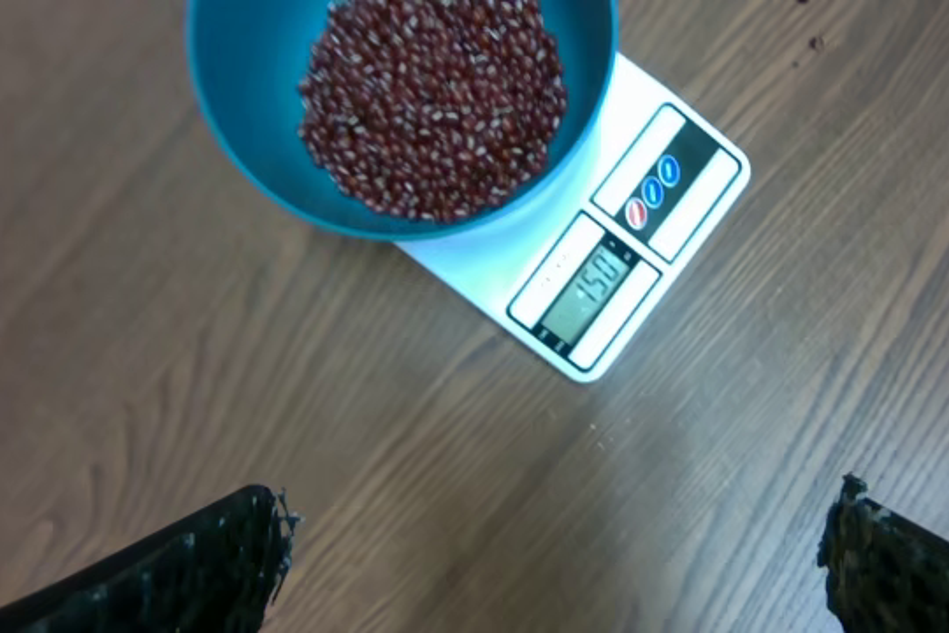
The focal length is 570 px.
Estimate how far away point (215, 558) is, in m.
0.079
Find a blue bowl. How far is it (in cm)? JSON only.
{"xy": [252, 36], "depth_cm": 24.9}
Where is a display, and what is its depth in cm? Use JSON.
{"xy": [580, 301], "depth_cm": 30.2}
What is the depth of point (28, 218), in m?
0.321
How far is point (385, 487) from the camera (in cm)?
31.4
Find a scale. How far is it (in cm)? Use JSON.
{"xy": [565, 269], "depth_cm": 29.9}
